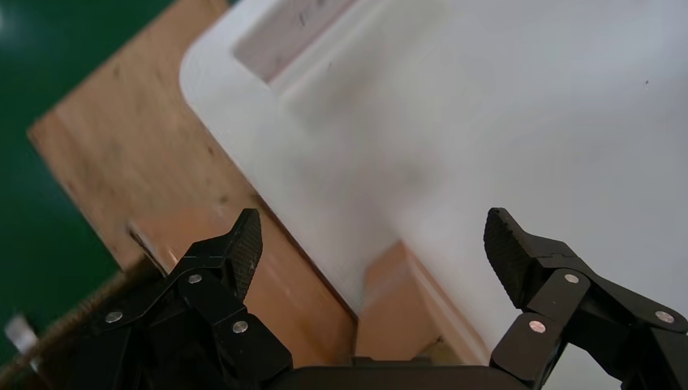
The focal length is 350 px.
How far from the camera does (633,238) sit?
39.9 cm

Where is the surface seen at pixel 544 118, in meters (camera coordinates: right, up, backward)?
(0.215, 0.087, -0.377)

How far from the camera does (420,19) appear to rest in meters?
0.358

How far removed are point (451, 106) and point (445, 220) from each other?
0.406ft

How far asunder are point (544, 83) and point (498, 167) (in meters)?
0.099

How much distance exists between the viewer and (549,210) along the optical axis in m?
0.395

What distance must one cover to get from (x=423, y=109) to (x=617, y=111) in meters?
0.209

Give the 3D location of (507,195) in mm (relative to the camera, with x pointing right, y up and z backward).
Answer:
(181, 4, -391)

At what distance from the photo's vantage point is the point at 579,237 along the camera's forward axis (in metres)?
0.400

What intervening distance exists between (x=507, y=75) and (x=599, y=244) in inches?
8.72

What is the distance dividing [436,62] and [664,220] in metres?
0.316

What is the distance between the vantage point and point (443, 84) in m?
0.369

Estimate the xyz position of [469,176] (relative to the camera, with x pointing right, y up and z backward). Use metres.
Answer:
(0.137, 0.025, -0.388)

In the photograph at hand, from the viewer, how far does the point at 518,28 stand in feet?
1.181

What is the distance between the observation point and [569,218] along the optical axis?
397 mm

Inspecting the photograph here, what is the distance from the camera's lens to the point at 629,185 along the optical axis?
39.0 centimetres

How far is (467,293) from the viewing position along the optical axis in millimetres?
409

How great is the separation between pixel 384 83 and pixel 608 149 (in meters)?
0.256
